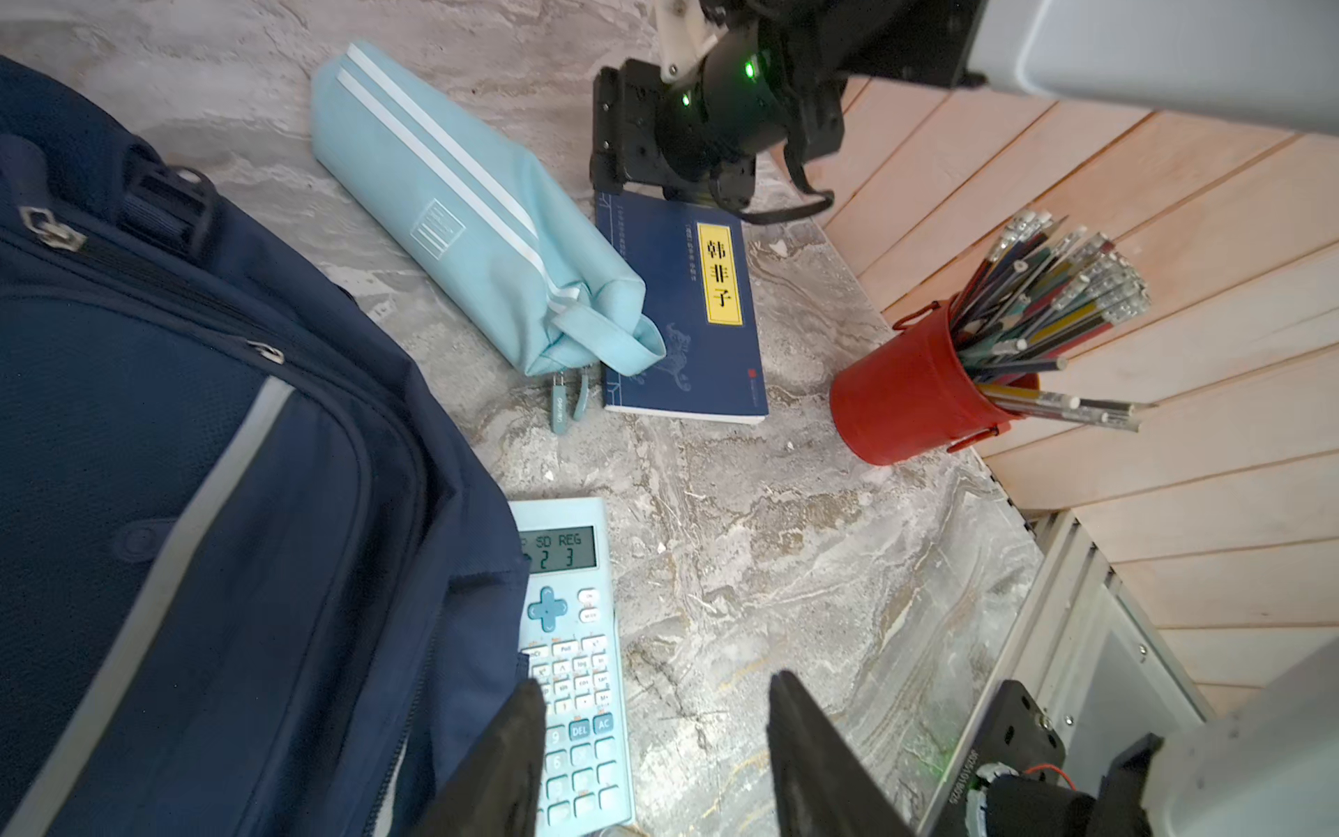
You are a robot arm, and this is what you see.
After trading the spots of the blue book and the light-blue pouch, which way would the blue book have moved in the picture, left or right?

left

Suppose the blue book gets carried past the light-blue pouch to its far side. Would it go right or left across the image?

left

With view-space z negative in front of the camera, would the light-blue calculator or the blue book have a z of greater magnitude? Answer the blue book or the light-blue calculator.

the blue book

